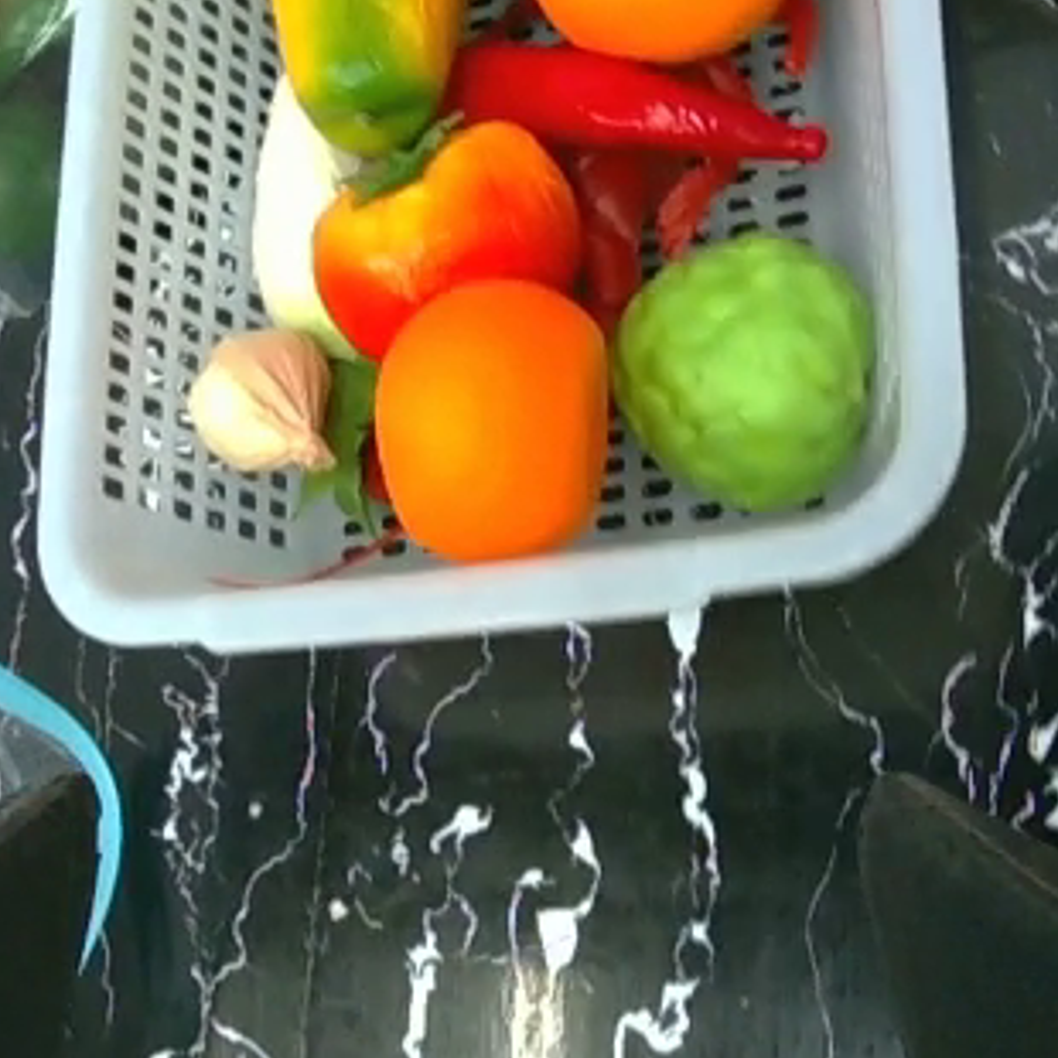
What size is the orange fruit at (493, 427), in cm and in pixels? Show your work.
Actual span ~ 7.2 cm
Opposite edges: (493, 281), (493, 558)
Span in the image = 558 - 281 = 277 px
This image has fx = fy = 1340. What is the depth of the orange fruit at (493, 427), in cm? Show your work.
Depth = focal length * actual span / span in the image = 1340 * 7.2 / 277 = 34.8 cm
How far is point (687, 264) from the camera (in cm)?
36.5
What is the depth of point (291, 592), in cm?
36.0
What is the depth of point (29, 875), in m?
0.128
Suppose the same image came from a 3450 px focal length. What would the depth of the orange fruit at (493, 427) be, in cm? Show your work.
Depth = focal length * actual span / span in the image = 3450 * 7.2 / 277 = 89.7 cm
